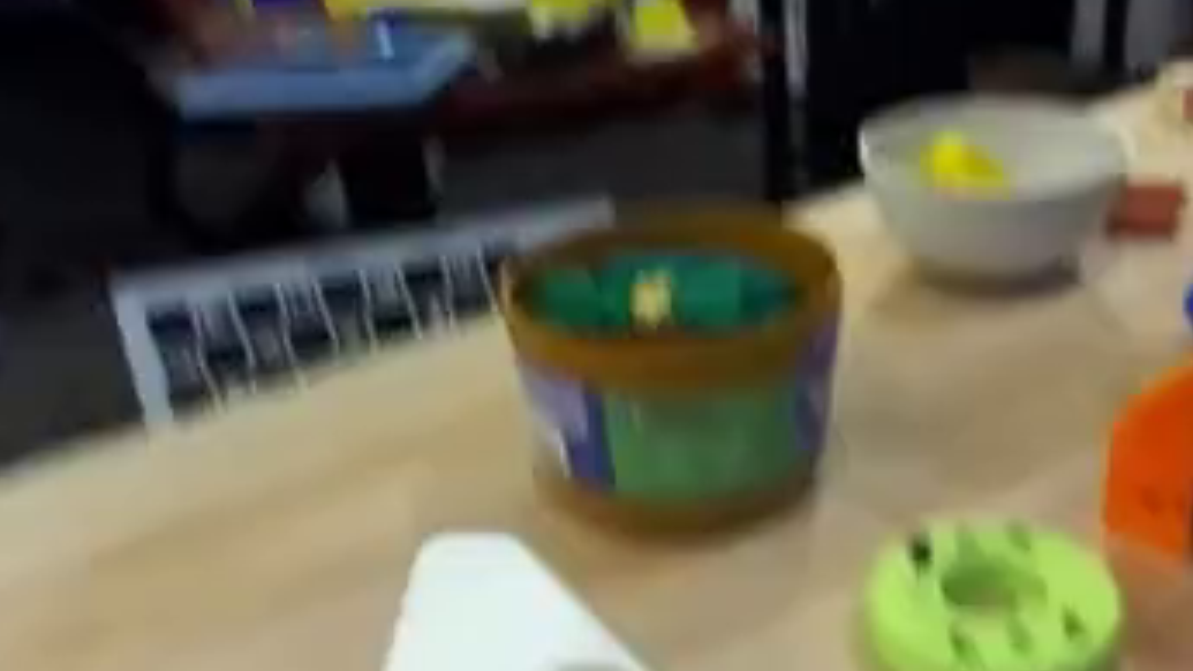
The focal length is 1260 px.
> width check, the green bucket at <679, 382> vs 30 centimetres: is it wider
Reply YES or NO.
NO
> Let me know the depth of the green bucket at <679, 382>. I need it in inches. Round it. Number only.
18
